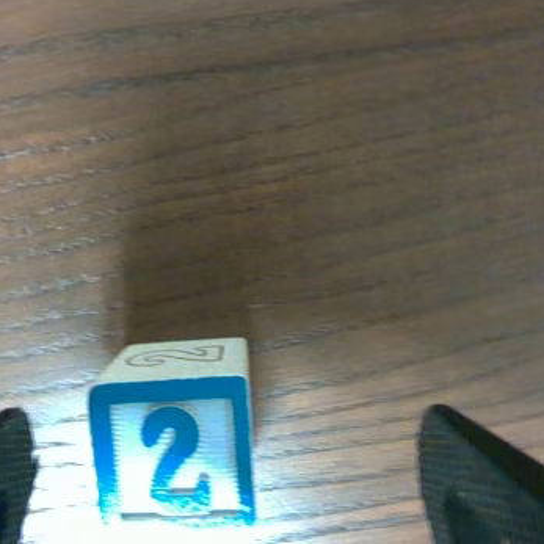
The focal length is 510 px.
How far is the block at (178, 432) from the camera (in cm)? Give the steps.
Physical span ≈ 2.9 cm
Endpoints: (93, 435), (251, 430)
Span in the image = √((251 − 93)² + (435 − 430)²) = 158 px
Distance = focal length × physical span ÷ span in the image = 510 × 2.9 ÷ 158 = 9.4 cm
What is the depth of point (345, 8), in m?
0.116
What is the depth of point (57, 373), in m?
0.125
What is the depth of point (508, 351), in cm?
11.9
